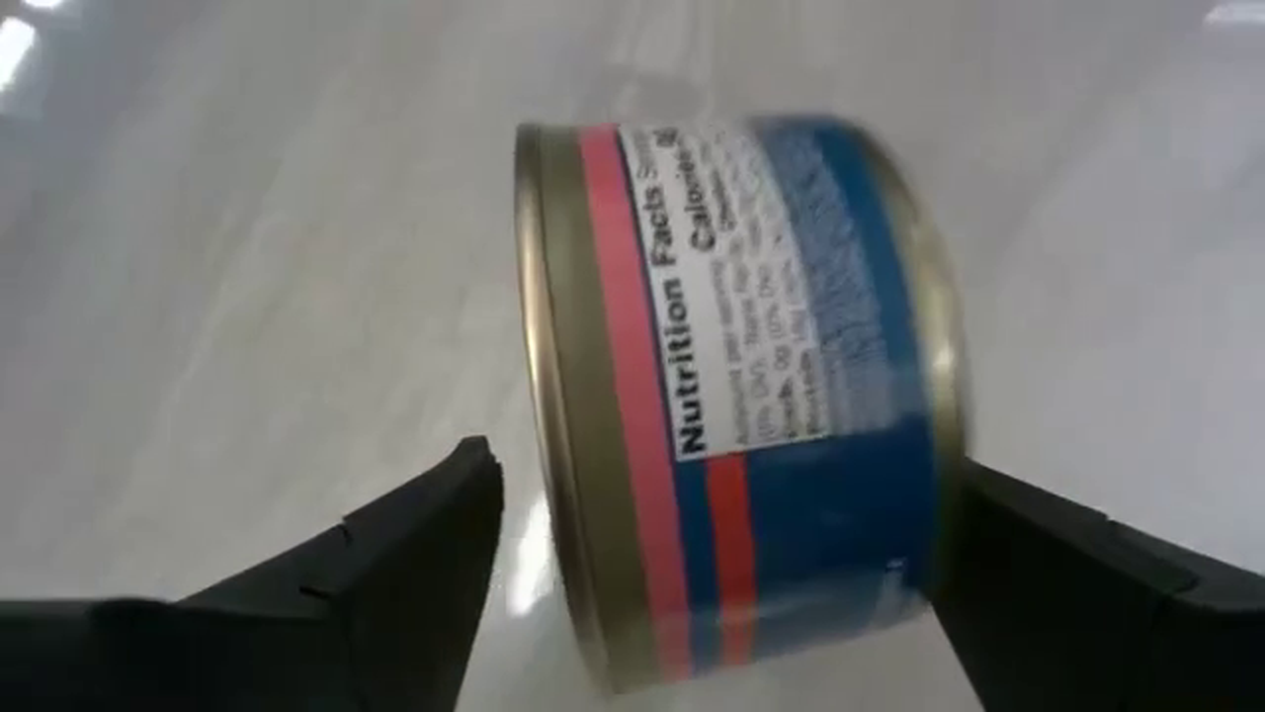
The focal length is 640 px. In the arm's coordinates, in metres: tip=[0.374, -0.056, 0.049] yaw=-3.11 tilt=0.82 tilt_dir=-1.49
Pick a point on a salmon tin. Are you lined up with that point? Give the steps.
Salmon tin: at (740, 305)
Spot straight below the gripper: (698, 475)
Gap right in the picture: about 0.004 m
Gap up in the picture: about 0.006 m
Picture right, in the arm's axes = (cos(yaw), sin(yaw)) = (cos(-3.11), sin(-3.11)) = (-1.000, -0.032)
Picture up, in the arm's axes = (-sin(yaw), cos(yaw)) = (0.032, -1.000)
Move = gap right * picture right + gap up * picture up = 0.004 * (-1.000, -0.032) + 0.006 * (0.032, -1.000) = (-0.004, -0.006) m
Target = tip + move = (0.374, -0.056) + (-0.004, -0.006) = (0.370, -0.062) m
Distance to move = sqrt((-0.004)^2 + (-0.006)^2) = 0.007 m
Lined up (within 0.02 m)? 0.007 < 0.02, so yes
